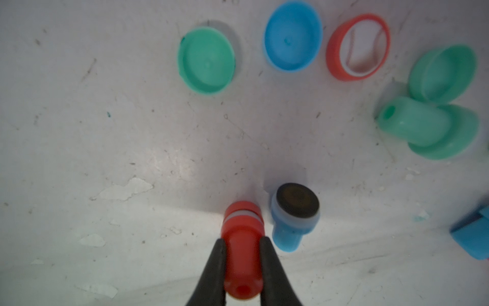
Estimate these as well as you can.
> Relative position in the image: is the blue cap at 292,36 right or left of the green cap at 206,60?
Right
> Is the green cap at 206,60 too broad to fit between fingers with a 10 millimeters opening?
Yep
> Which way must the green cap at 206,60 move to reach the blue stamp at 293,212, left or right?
Right
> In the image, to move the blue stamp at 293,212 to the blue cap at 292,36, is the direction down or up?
Up
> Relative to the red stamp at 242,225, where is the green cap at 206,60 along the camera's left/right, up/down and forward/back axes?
Left: 17 millimeters; up: 77 millimeters; back: 7 millimeters
